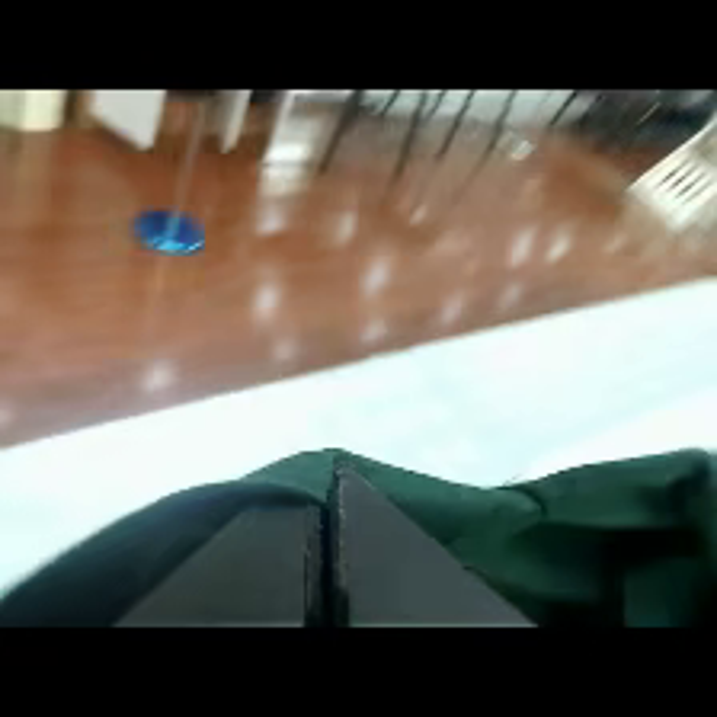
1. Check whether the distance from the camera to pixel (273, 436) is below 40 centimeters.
no
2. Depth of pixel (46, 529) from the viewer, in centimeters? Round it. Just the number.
75
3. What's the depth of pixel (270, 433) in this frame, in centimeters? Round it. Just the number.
98
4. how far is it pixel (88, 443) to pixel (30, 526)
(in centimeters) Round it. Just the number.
13
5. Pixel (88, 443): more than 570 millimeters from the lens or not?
yes
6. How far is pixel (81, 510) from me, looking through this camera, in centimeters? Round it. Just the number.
79
